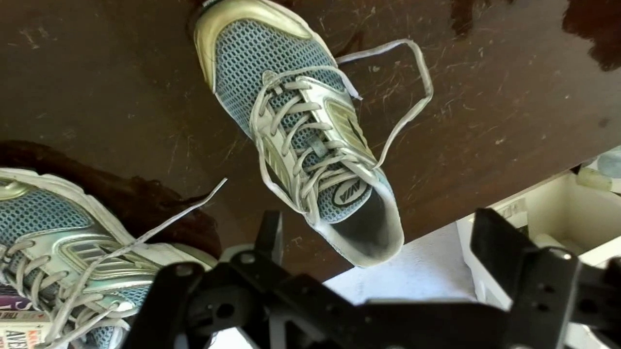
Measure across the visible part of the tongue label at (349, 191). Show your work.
Real span ≈ 3.0 cm
Edge pixels: (335, 205), (361, 180)
Span in pixels = √((361 − 335)² + (205 − 180)²) = 36 px
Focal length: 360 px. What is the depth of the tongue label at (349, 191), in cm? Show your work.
Depth = focal length × real span ÷ span in pixels = 360 × 3.0 ÷ 36 = 30.0 cm
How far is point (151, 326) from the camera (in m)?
0.085
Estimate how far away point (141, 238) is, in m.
0.360
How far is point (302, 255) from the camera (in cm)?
44.1
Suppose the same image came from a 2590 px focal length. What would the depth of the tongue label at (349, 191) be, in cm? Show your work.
Depth = focal length × real span ÷ span in pixels = 2590 × 3.0 ÷ 36 = 215.8 cm
